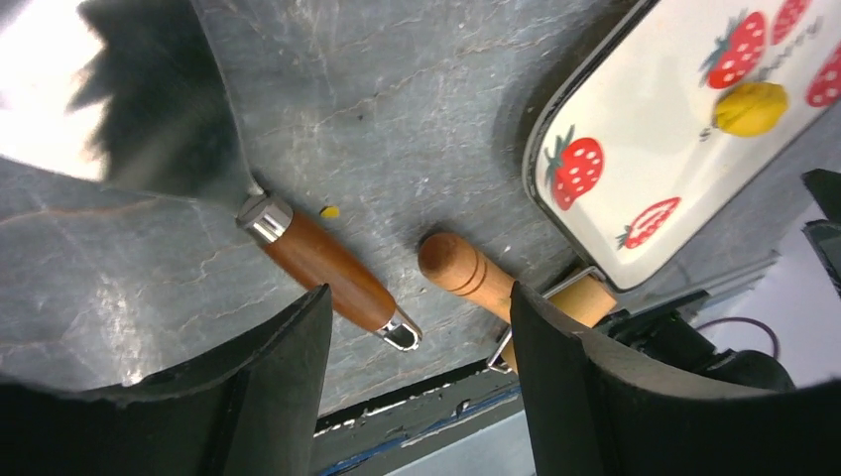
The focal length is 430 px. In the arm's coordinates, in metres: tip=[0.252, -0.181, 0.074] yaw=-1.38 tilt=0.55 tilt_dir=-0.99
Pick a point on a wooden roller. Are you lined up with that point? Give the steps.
Wooden roller: pixel (459, 270)
Going straight down, the gripper lands at: (349, 199)
Offset right in the image ≈ 0.044 m
Offset up in the image ≈ -0.044 m
Image right, in the arm's axes = (cos(yaw), sin(yaw)) = (cos(-1.38), sin(-1.38)) = (0.190, -0.982)
Image up, in the arm's axes = (-sin(yaw), cos(yaw)) = (0.982, 0.190)
Move = offset right × image right + offset up × image up = 0.044 × (0.190, -0.982) + (-0.044) × (0.982, 0.190) = (-0.035, -0.052) m
Goal = tip + move = (0.252, -0.181) + (-0.035, -0.052) = (0.217, -0.233) m
Length of the move = √((-0.035)² + (-0.052)²) = 0.063 m
Lined up (within 0.02 m)? 0.063 ≥ 0.02, so no
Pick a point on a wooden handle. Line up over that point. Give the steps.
Wooden handle: pixel (307, 252)
Going straight down, the gripper lands at: (349, 199)
Offset right in the image ≈ -0.027 m
Offset up in the image ≈ -0.005 m
Image right, in the arm's axes = (cos(yaw), sin(yaw)) = (cos(-1.38), sin(-1.38)) = (0.190, -0.982)
Image up, in the arm's axes = (-sin(yaw), cos(yaw)) = (0.982, 0.190)
Move = offset right × image right + offset up × image up = -0.027 × (0.190, -0.982) + (-0.005) × (0.982, 0.190) = (-0.010, 0.026) m
Goal = tip + move = (0.252, -0.181) + (-0.010, 0.026) = (0.242, -0.155) m
Length of the move = √((-0.010)² + 0.026²) = 0.028 m
Lined up already (within 0.02 m)? 0.028 ≥ 0.02, so no
